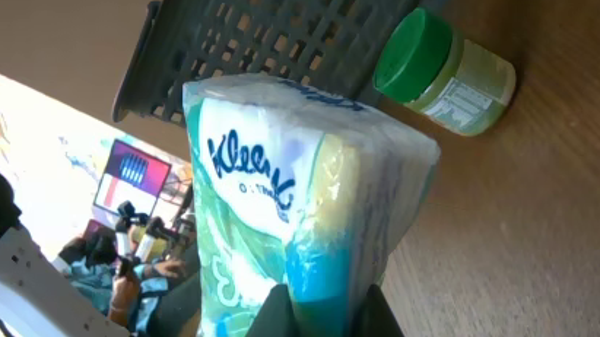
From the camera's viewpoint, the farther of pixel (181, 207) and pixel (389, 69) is pixel (181, 207).
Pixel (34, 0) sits 91.5 cm from the camera.
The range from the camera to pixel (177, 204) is 275.5 cm.
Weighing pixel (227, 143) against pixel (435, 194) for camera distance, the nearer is pixel (227, 143).
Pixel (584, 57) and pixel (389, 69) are 12.6 cm apart.
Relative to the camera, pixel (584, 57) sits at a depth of 27.8 cm.
